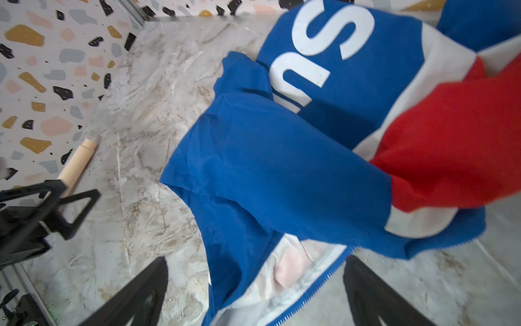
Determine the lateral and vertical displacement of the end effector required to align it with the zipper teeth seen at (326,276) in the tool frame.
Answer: 9.0 cm right and 13.8 cm down, roughly.
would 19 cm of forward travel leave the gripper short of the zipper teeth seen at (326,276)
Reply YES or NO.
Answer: NO
